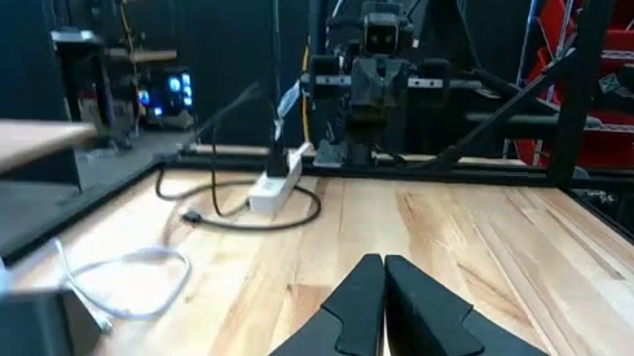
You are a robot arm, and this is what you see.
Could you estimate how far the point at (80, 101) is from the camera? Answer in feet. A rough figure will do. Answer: 13 feet
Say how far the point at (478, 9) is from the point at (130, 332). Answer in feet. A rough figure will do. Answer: 8 feet
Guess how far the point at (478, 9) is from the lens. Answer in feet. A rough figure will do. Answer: 8 feet
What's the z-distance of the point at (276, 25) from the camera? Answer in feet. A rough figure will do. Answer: 8 feet
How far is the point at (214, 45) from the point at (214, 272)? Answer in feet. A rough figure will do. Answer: 8 feet
